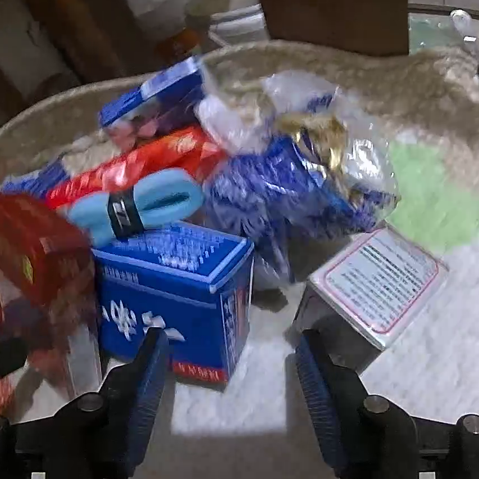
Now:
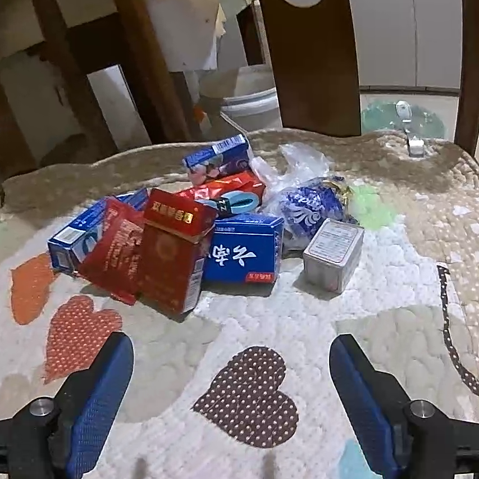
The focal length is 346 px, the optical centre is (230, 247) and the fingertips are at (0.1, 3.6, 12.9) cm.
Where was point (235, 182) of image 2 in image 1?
[175, 147]
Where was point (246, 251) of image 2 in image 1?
[165, 326]
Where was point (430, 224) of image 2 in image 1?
out of view
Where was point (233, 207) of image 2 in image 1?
[146, 214]
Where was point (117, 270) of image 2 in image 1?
out of view
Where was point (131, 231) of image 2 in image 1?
out of view
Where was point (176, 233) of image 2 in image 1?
[21, 292]
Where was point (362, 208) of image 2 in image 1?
[417, 192]
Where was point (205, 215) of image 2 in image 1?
[56, 263]
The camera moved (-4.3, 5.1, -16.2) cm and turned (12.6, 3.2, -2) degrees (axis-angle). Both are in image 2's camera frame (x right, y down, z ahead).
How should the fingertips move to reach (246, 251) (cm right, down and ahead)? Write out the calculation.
In image 1: (165, 326)
Lens distortion: small
With the camera's turn undone = (165, 326) rotated by (-12.6, -3.2, 2) degrees = (134, 410)
Shift in y = 410 - 251 = 159 px
Pixels from centre = 410 - 247 = 163 px
Depth = (focal length · move down - pixels from centre · move ahead) / shift = (346 · 5.1 - 163 · (-16.2)) / 159 = (1764.6 - (-2640.6)) / 159 = 4405.2 / 159 = 27.7 cm
Right of the camera = (x - centre x) · depth / focal length = (246 - 230) · 27.7 / 346 = 1.3 cm
Down from the camera = (y - centre y) · depth / focal length = (251 - 247) · 27.7 / 346 = 0.3 cm
From the fingertips = (right, down, depth) - fingertips = (1.3, 0.3, 27.7) - (0.1, 3.6, 12.9) = (1.2, -3.3, 14.8) cm
Between the fingers? no
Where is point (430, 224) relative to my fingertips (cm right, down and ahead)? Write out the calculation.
In image 1: out of view, so can't triangulate
Estimated depth ≈ 28.8 cm
Right of the camera ≈ 19.0 cm
Down from the camera ≈ -2.2 cm
From the fingertips = (right, down, depth) - fingertips = (19.0, -2.2, 28.8) - (0.1, 3.6, 12.9) = (18.9, -5.8, 15.9) cm
Between the fingers? no
